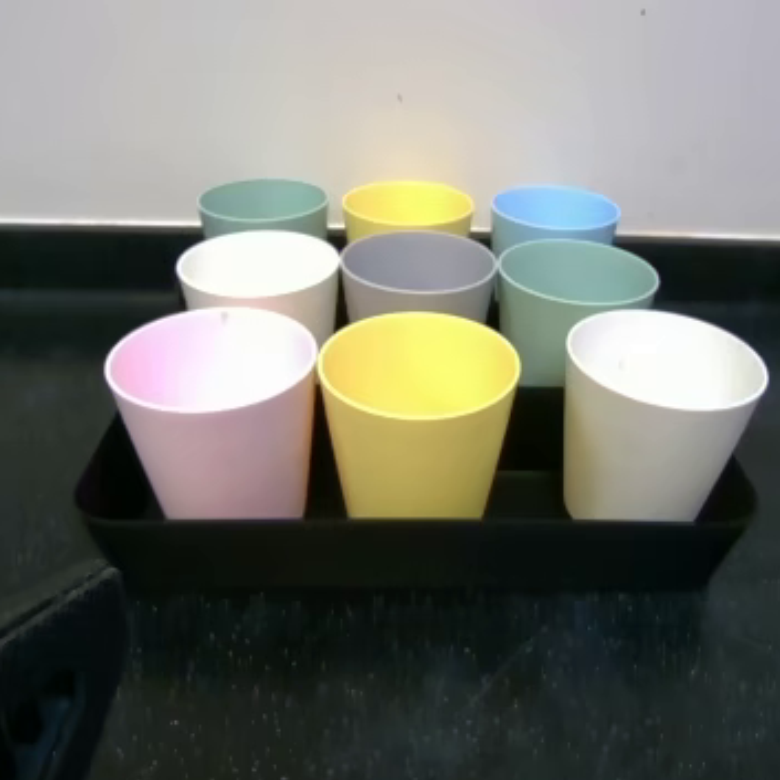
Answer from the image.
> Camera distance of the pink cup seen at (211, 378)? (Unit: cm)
28.8
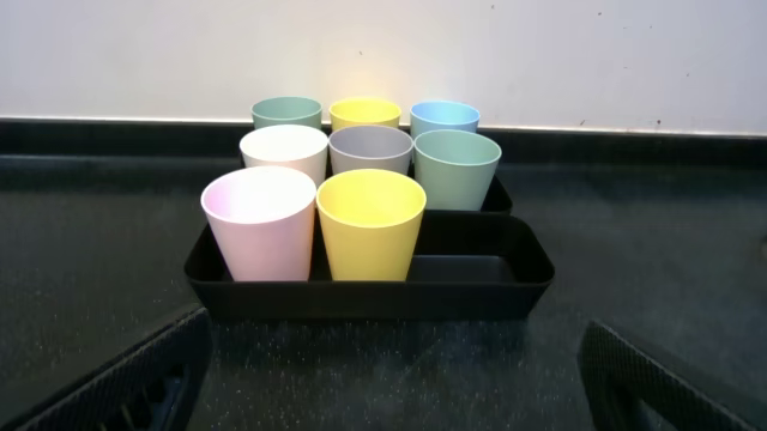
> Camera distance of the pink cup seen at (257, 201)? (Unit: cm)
28.7
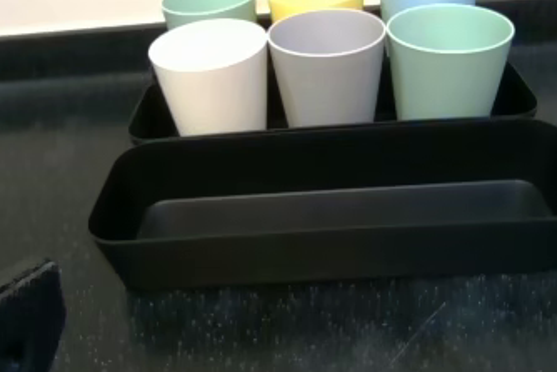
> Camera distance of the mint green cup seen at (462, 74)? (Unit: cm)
30.2
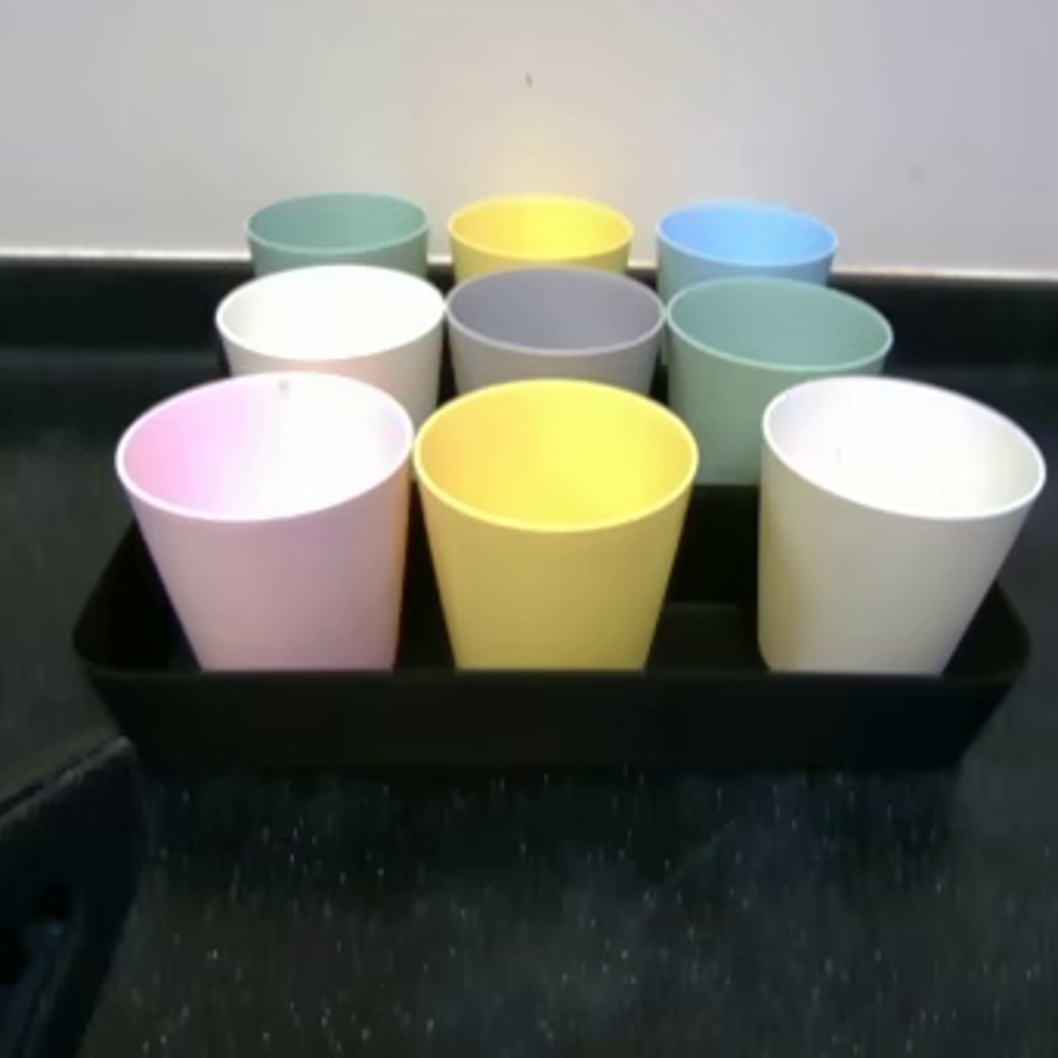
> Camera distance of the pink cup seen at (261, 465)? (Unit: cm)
28.6
